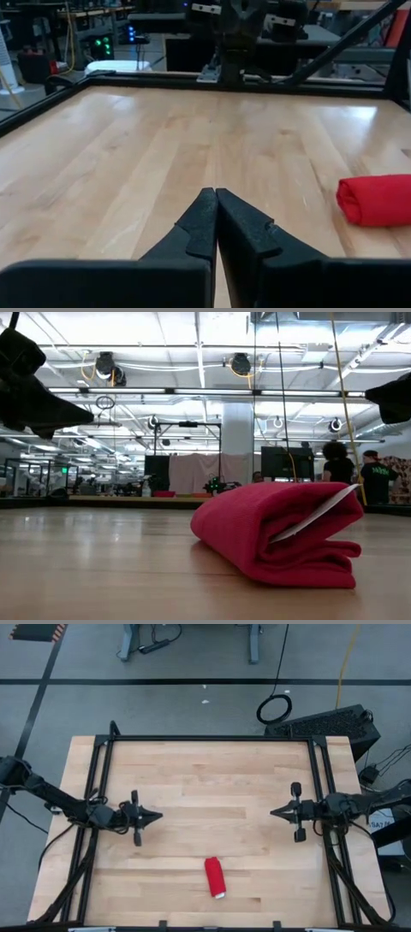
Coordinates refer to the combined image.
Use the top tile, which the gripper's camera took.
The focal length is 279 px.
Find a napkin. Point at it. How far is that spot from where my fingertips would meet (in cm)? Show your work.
Where the fingertips would meet: pixel (213, 206), depth: about 11.0 cm
Napkin: pixel (399, 199), depth: about 27.7 cm
Forward = object depth - fingertip depth = 27.7 - 11.0 = 16.7 cm
Right of the fingertips: about 20.3 cm
Down from the fingertips: about 2.2 cm
Total distance = sqrt(forward^2 + right^2 + down^2) = sqrt(16.7^2 + 20.3^2 + 2.2^2) = 26.4 cm
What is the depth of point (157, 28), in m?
1.065
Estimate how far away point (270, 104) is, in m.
0.608
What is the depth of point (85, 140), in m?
0.466
